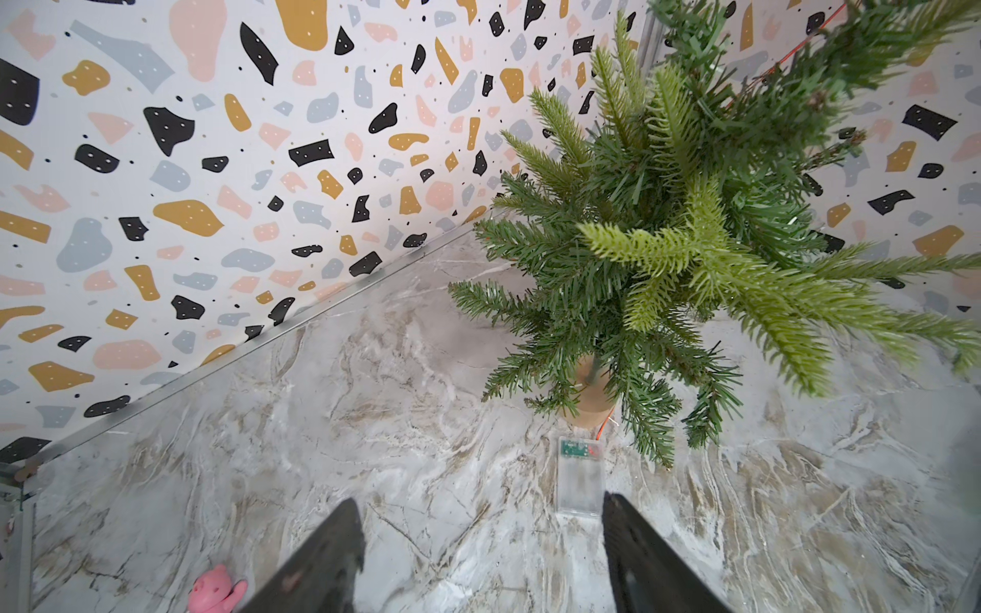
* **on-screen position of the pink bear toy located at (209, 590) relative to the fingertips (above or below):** below
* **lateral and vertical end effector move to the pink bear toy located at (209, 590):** 26.3cm to the left, 27.7cm down
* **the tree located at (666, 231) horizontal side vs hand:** right
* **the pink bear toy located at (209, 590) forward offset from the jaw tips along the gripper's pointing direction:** 12.2cm
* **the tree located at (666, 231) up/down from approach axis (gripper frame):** 5.0cm up
